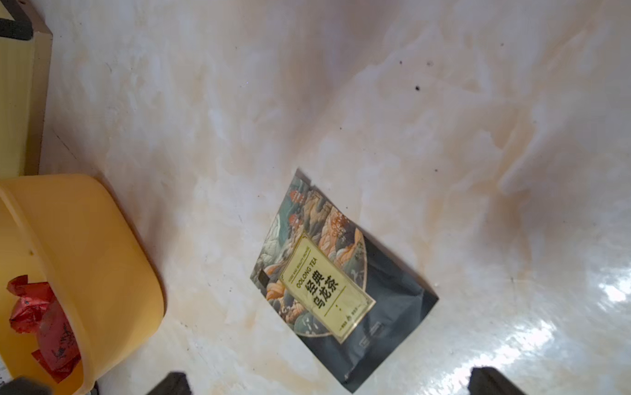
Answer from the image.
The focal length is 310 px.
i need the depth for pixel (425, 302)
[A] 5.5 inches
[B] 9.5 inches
[A]

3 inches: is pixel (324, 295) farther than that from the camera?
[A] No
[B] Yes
[B]

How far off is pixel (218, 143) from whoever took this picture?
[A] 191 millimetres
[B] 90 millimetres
[A]

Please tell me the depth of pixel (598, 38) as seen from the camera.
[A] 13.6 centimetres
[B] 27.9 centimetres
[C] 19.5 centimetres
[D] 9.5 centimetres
[D]

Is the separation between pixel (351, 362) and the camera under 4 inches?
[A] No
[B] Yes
[A]

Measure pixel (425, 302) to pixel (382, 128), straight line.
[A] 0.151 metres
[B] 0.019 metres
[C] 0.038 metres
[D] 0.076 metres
[D]

